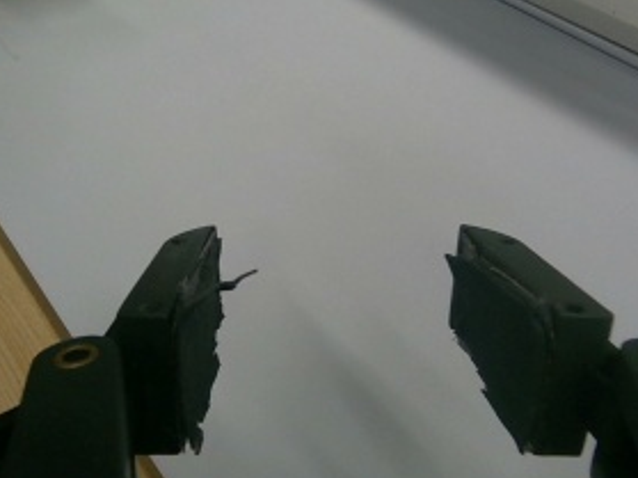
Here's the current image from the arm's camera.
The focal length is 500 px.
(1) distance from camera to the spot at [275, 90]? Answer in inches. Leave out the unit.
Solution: 8.5
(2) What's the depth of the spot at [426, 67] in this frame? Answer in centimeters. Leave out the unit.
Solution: 22.3
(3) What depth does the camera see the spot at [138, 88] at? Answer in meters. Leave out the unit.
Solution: 0.216
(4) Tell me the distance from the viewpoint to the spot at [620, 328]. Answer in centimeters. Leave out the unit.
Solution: 16.0
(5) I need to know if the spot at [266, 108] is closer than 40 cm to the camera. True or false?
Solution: true
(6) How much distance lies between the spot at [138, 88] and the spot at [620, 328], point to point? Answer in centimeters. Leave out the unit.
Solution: 20.7
